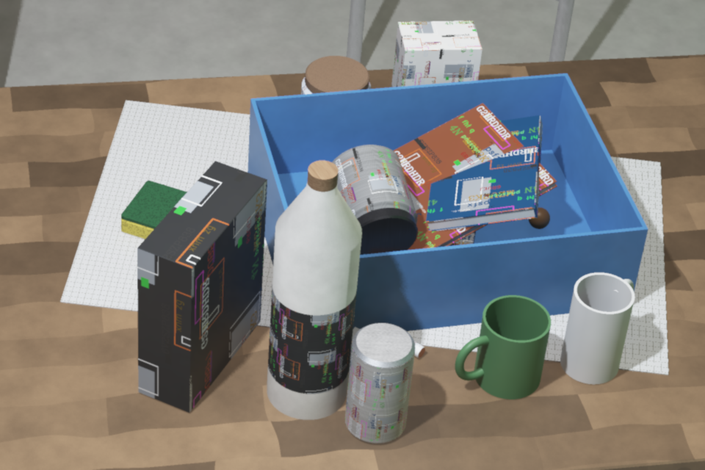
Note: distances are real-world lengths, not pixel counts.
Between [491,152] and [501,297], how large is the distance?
243mm

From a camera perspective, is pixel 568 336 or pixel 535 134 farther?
pixel 535 134

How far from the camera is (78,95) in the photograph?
7.977 feet

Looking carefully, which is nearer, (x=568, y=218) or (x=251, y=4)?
(x=568, y=218)

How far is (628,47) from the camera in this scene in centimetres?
374.6

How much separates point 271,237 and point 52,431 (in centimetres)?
37.0

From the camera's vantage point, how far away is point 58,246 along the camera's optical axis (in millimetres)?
2208

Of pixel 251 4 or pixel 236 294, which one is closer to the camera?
pixel 236 294

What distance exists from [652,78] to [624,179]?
0.767 feet

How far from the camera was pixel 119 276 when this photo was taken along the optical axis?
2174 millimetres

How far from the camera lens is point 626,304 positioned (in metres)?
2.071

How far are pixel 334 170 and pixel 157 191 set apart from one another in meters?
0.452

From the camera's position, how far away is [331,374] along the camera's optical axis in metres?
1.988

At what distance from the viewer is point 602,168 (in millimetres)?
2229

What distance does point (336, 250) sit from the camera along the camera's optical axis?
187.5 centimetres

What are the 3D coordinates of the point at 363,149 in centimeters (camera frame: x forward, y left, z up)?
(214.2, -1.2, 9.8)

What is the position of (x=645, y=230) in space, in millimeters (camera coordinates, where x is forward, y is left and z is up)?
(2116, -331, 5)
